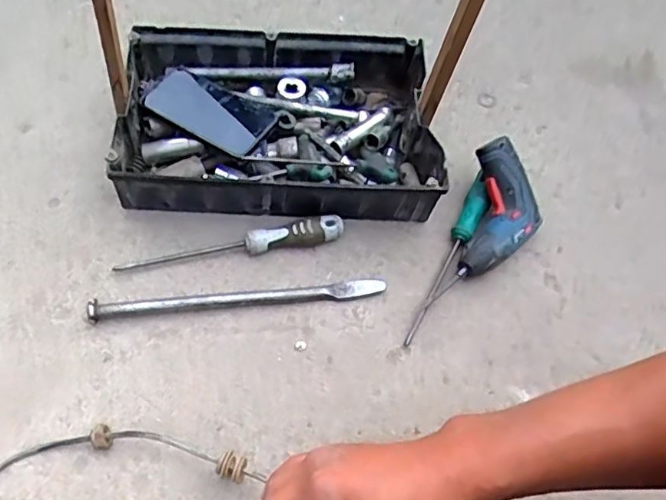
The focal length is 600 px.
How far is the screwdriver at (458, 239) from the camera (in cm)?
66.8
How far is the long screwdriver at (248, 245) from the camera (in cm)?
65.8
